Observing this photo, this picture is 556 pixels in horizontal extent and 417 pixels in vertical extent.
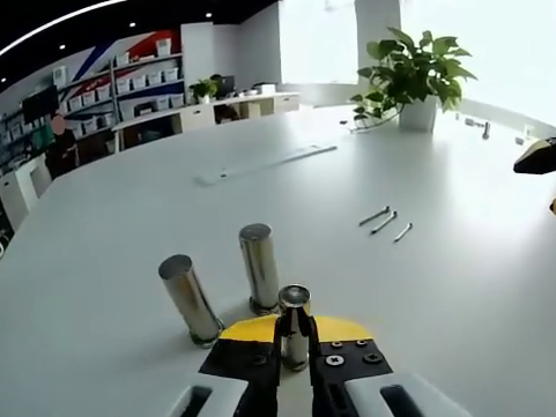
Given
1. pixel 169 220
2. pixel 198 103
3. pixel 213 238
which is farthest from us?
pixel 198 103

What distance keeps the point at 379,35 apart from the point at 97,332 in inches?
122.74

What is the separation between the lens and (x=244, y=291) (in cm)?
18.5

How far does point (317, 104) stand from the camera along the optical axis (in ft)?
11.55

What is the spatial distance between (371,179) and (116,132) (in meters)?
2.95

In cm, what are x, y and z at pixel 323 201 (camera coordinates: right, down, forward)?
(5.7, -0.9, 30.6)

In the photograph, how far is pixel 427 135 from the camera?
2.099 feet

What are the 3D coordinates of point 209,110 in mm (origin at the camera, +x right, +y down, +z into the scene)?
(-807, -1147, 2630)

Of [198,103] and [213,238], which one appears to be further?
[198,103]

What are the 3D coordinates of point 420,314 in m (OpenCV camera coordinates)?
(0.102, 0.078, 0.144)

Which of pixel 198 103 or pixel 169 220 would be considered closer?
pixel 169 220

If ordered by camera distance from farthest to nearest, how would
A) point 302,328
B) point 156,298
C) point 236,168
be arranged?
point 236,168
point 156,298
point 302,328

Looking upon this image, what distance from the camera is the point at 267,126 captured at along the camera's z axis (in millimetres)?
798

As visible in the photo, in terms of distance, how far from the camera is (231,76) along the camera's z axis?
343.2cm

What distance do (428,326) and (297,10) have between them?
453.4 cm

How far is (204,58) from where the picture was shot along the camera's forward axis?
174.84 inches

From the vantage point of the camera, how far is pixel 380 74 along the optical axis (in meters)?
0.62

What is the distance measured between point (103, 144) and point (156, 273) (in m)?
5.09

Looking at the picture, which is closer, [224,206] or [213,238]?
[213,238]

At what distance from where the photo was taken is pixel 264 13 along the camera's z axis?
3.79 metres

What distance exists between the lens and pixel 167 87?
419.1 cm

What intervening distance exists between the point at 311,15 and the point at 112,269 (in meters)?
4.17

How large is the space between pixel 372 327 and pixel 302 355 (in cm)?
5.7
